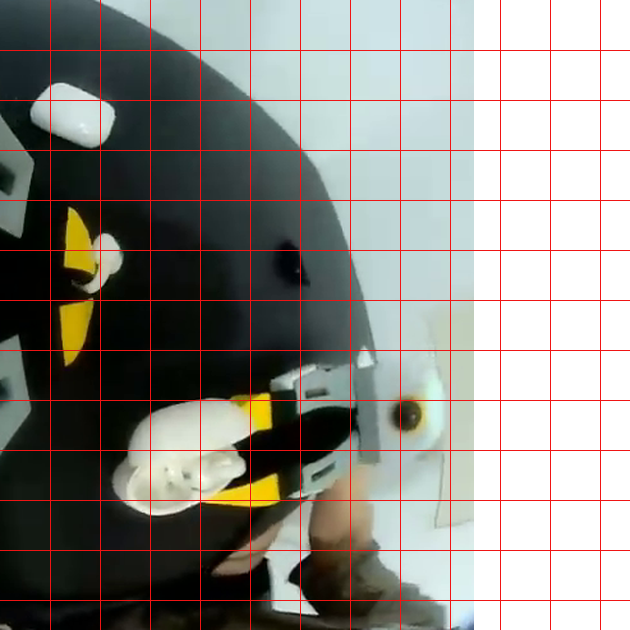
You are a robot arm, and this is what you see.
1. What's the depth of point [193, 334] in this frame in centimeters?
16.9
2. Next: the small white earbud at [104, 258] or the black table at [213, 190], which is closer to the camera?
small white earbud
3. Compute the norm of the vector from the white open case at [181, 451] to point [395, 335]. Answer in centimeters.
63.1
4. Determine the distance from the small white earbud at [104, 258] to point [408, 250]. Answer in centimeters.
67.6
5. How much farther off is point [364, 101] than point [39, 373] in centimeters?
41.3
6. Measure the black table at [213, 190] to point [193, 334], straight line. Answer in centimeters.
14.0
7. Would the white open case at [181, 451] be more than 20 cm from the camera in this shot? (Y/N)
N
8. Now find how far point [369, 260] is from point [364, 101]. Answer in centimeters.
43.2
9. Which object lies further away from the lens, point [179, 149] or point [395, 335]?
point [395, 335]
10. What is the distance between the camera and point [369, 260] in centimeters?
63.0
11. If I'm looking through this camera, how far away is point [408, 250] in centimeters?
55.9
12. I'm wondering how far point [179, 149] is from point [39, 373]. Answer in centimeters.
22.3
